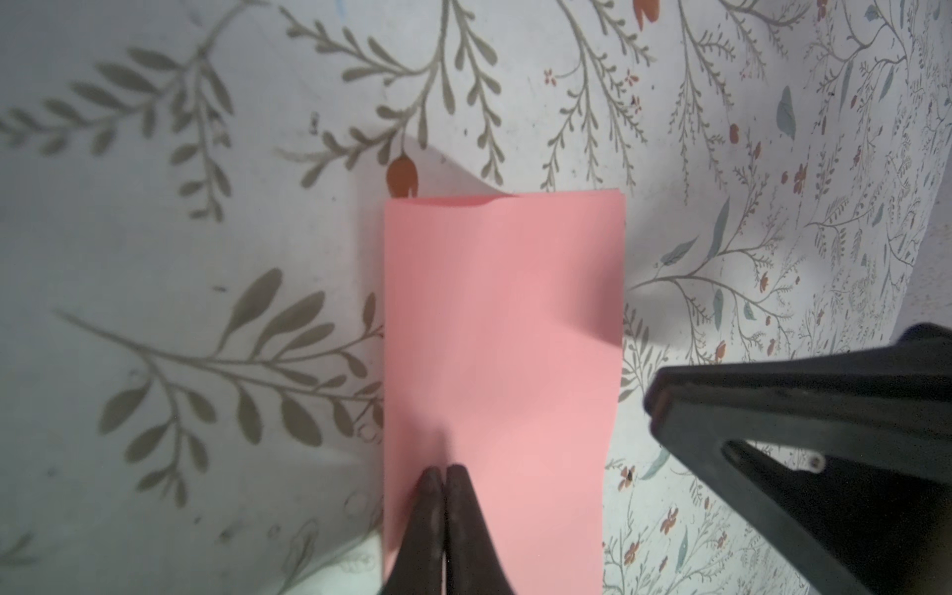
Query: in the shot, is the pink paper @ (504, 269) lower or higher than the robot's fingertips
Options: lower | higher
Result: higher
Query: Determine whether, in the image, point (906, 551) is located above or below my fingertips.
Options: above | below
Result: below
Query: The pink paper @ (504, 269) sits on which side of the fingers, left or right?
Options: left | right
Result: right
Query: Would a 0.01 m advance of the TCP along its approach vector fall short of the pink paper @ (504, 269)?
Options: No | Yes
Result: Yes
